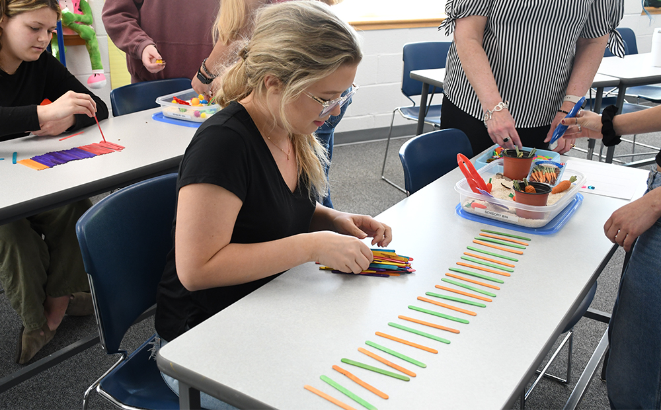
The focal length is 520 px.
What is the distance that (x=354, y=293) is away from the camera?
981 mm

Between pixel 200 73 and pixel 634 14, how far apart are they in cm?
506

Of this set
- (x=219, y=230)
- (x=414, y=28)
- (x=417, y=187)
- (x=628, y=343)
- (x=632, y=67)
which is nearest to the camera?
(x=219, y=230)

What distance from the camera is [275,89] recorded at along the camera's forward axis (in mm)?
1027

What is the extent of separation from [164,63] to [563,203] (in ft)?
5.88

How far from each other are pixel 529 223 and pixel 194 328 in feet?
2.75

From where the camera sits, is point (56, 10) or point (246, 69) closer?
point (246, 69)

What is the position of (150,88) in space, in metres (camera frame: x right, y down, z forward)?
(-0.85, -0.55, 2.45)

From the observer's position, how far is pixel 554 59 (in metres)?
1.74

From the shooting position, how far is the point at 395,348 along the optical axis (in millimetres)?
829

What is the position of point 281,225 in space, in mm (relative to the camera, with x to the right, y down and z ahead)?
(-104, 44, 1099)

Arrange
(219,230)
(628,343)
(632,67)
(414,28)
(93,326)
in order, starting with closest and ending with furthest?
1. (219,230)
2. (628,343)
3. (93,326)
4. (632,67)
5. (414,28)

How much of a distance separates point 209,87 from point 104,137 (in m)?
0.45

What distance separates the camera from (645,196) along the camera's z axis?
1145mm

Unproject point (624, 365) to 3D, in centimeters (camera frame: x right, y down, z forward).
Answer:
(71, 39, 125)

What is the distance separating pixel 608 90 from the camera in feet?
15.6

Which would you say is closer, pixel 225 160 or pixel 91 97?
pixel 225 160

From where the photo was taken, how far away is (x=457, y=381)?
761mm

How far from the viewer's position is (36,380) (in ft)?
5.78

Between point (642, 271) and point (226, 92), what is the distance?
40.1 inches

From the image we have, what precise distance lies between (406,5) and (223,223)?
13.6ft

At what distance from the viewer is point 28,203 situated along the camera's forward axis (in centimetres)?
137
